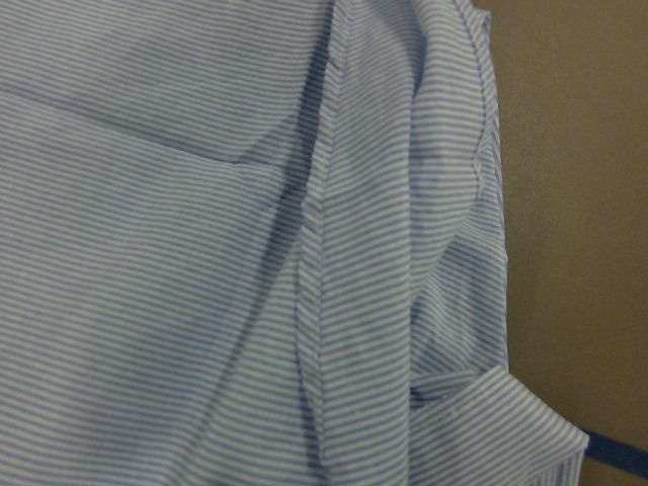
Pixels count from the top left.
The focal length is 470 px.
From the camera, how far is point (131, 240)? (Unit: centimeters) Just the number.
18.3
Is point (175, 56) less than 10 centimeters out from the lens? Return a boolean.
False
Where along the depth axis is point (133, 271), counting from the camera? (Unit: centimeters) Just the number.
18.0
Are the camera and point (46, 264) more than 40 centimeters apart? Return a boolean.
False
